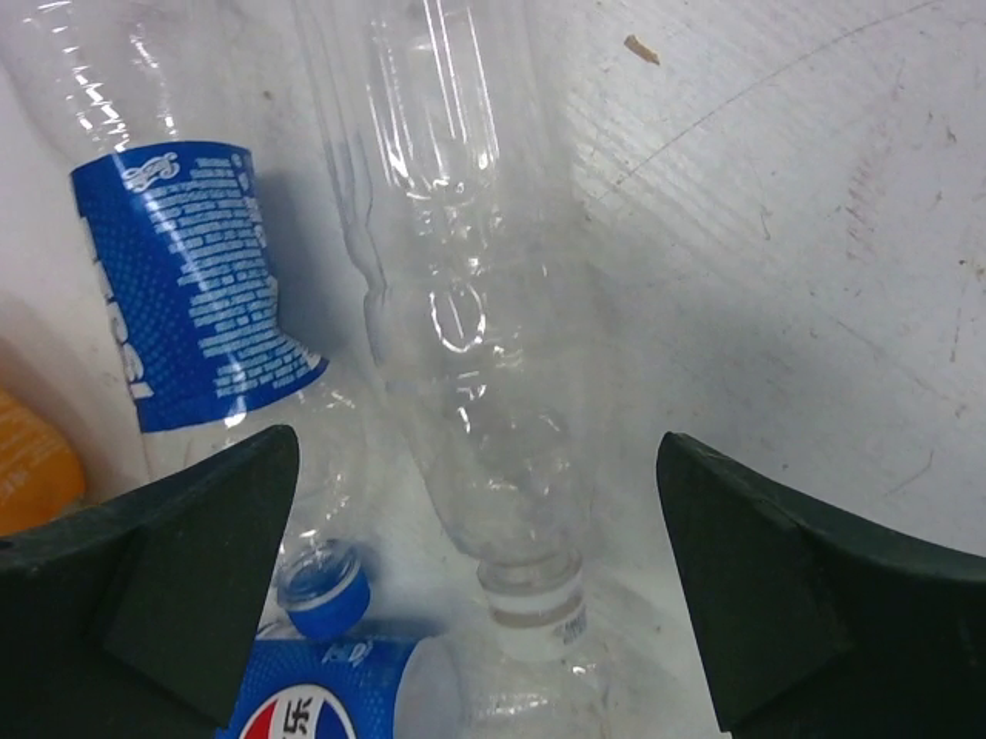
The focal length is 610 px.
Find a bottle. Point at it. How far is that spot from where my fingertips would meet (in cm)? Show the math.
Where the fingertips would meet: pixel (477, 443), depth ~ 14.9 cm
Bottle: pixel (450, 170), depth ~ 19.8 cm
Ahead = object depth - fingertip depth = 19.8 - 14.9 = 4.9 cm
Right of the fingertips ~ -1.0 cm
Down from the fingertips ~ -8.3 cm
Total distance = sqrt(ahead**2 + right**2 + down**2) = sqrt(4.9**2 + (-1.0)**2 + (-8.3)**2) = 9.7 cm
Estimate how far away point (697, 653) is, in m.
0.216
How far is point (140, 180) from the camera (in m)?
0.157
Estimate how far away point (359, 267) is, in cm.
21.1
